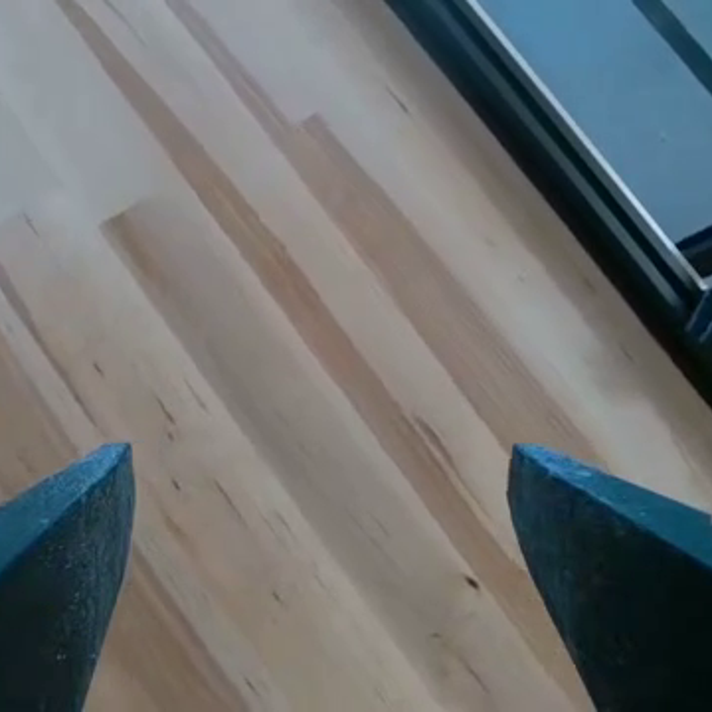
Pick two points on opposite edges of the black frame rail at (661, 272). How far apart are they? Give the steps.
Physical span: about 3.0 cm
Opposite edges: (627, 300), (681, 257)
Apparent span = sqrt((681 - 627)^2 + (300 - 257)^2) = 69 px
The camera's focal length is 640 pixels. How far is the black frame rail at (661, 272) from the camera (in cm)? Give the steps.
Depth = focal length * physical span / apparent span = 640 * 3.0 / 69 = 27.8 cm
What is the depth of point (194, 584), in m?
0.244
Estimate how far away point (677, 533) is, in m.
0.073
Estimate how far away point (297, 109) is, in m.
0.297
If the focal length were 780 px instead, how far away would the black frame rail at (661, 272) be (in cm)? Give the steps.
Depth = focal length * physical span / apparent span = 780 * 3.0 / 69 = 33.9 cm
